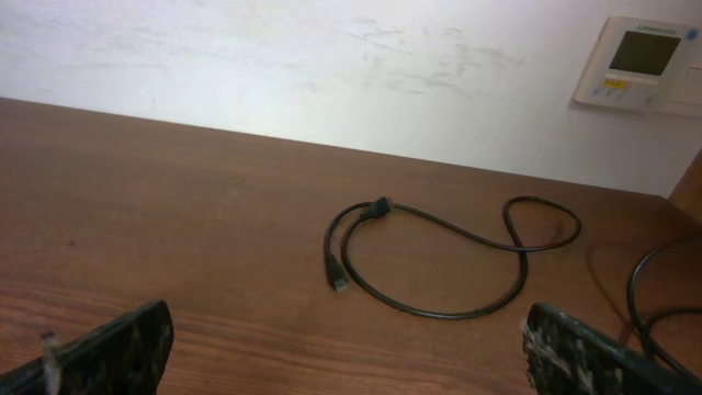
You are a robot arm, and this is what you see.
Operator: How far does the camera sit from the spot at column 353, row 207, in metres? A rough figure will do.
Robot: around 0.46 metres
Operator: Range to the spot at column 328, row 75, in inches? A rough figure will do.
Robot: around 22 inches
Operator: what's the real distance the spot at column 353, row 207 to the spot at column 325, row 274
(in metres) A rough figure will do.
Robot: around 0.13 metres
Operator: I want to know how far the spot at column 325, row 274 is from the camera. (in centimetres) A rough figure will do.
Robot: around 35 centimetres
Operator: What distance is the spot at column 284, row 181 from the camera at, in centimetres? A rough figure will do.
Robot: around 50 centimetres
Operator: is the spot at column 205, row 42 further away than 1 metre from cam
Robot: no
